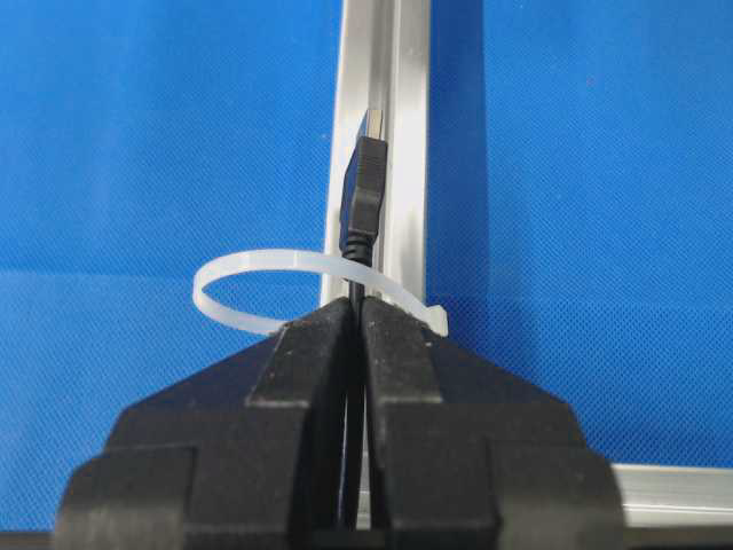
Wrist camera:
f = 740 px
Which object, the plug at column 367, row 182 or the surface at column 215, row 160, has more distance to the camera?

the surface at column 215, row 160

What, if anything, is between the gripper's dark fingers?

A black cable with a USB plug on its end is between the fingers.

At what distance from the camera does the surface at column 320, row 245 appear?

25.1 centimeters

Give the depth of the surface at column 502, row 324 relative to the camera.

23.9 centimeters

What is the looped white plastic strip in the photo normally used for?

Bundling or fastening things together

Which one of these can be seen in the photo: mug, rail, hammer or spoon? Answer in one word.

Rail

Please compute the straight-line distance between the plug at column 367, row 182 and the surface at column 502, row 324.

9.6 centimeters

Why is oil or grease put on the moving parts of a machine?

It reduces friction and wear so that the parts move smoothly.

